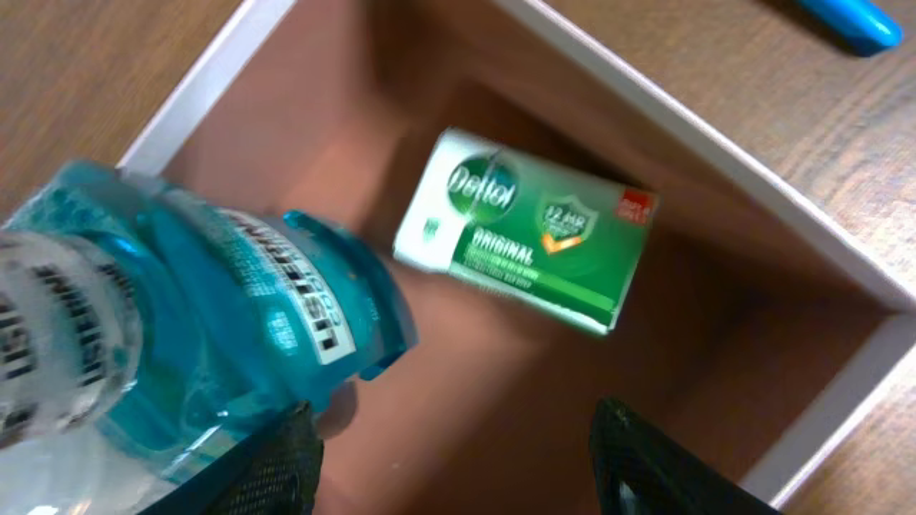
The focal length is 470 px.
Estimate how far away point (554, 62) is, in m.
0.138
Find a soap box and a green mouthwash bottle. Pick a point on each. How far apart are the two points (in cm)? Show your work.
Soap box: pixel (523, 226), depth ~ 18.0 cm
Green mouthwash bottle: pixel (195, 314), depth ~ 8.9 cm
Difference in the image plane ~ 7.9 cm
Depth difference = 18.0 - 8.9 = 9.1 cm
Straight-line distance = sqrt(difference in the image plane**2 + depth difference**2) = sqrt(7.9**2 + 9.1**2) = 12.1 cm
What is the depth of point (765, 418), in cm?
13.3
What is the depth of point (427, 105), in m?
0.218
